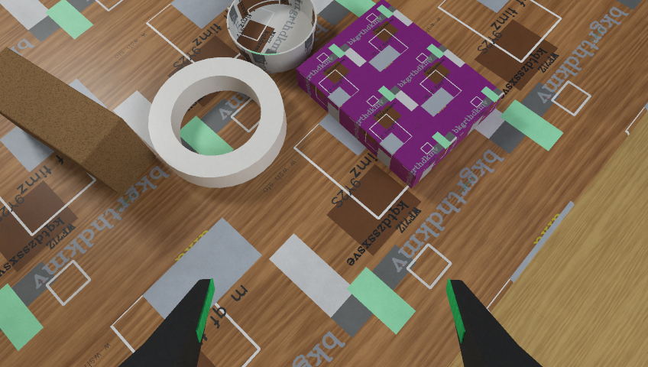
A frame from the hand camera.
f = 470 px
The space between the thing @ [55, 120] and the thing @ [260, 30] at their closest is 116 mm.
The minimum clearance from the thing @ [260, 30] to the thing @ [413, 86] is 12 mm.
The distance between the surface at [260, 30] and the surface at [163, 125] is 131 mm.
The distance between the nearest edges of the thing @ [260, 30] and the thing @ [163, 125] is 6 mm.
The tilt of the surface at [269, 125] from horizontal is 0°.
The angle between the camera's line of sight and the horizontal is 69°.
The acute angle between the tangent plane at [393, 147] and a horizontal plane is 0°.
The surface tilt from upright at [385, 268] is 90°.
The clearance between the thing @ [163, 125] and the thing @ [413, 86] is 21 mm.
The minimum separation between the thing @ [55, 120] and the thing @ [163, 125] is 5 mm.
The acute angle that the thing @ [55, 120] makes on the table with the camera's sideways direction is 33°.
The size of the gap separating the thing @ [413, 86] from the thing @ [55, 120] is 140 mm.
